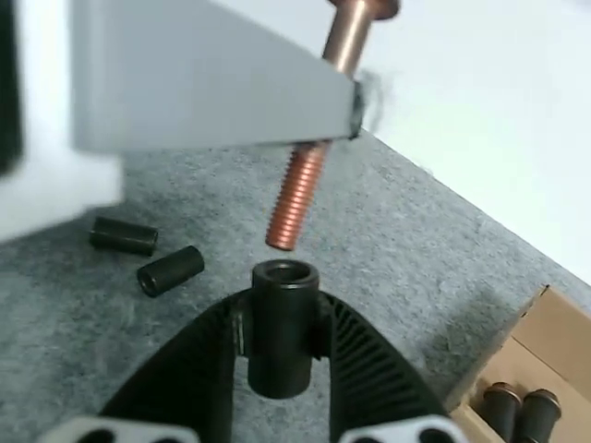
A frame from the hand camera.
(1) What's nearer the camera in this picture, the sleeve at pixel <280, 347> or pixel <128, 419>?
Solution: pixel <128, 419>
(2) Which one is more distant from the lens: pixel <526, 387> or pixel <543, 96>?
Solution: pixel <543, 96>
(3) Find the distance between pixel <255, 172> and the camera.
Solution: 35.3 centimeters
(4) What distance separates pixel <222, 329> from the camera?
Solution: 10.5 centimeters
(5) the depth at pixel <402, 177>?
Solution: 44.0 centimeters
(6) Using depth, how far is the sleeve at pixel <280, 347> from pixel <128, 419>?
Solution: 4.7 centimeters
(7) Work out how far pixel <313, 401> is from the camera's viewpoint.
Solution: 21.5 centimeters
